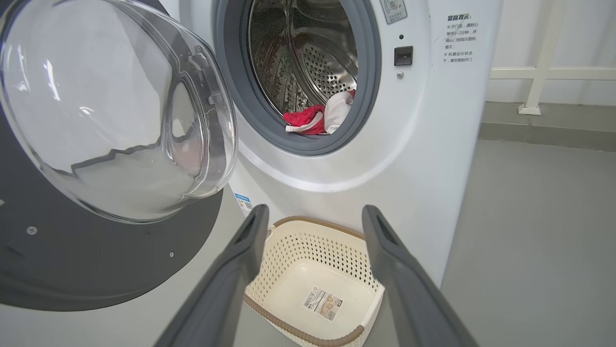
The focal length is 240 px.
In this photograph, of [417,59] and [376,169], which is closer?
[417,59]

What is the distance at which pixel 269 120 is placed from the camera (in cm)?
54.5

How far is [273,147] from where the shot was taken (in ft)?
1.800

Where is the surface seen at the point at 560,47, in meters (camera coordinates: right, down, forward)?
(0.877, -0.431, 0.763)

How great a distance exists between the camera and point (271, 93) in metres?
0.603

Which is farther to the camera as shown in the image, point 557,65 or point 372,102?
point 557,65

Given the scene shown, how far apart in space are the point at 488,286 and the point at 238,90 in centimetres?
67.0

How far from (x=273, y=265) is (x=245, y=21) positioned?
0.542 meters

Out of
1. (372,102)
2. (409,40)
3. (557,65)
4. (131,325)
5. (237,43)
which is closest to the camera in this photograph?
(409,40)

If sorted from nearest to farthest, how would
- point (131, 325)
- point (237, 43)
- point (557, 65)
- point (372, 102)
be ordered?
1. point (372, 102)
2. point (237, 43)
3. point (131, 325)
4. point (557, 65)

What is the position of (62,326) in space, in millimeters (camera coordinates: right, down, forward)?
(-658, 417, 600)

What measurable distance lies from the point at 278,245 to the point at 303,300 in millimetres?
137

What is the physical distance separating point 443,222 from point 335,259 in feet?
0.928

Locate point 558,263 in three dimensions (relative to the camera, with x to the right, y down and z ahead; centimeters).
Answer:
(54.5, 19.6, 48.3)

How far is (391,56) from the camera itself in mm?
309

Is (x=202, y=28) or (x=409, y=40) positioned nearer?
(x=409, y=40)

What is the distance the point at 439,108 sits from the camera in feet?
0.962

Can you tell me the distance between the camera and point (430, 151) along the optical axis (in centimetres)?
32.9

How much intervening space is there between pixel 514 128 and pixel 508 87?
189mm

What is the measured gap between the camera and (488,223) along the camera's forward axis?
60.7 centimetres

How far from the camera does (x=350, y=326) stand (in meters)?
0.470

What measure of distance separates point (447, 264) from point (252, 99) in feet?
1.695

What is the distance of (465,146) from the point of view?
0.984ft
